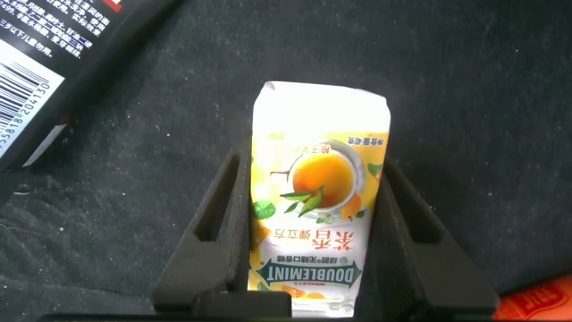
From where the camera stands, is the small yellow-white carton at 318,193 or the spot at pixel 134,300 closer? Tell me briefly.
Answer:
Should be the small yellow-white carton at 318,193.
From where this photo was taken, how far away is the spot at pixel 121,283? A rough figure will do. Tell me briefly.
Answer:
Depth: 15cm.
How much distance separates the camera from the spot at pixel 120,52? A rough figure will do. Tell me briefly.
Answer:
About 10cm.
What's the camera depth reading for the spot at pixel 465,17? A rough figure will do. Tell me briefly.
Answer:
Approximately 11cm.
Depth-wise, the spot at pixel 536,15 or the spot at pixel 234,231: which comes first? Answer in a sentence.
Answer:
The spot at pixel 234,231 is closer to the camera.
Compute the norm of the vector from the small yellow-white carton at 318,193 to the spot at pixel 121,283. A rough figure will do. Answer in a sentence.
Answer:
My estimate is 12cm.
